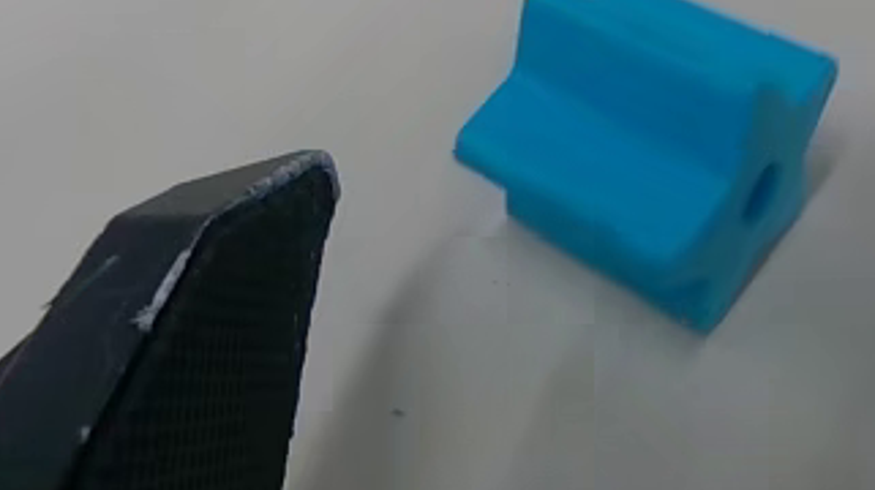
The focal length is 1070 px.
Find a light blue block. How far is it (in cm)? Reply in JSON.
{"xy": [650, 148], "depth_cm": 11.0}
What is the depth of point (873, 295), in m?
0.121
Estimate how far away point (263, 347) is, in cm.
8.3
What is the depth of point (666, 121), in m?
0.109
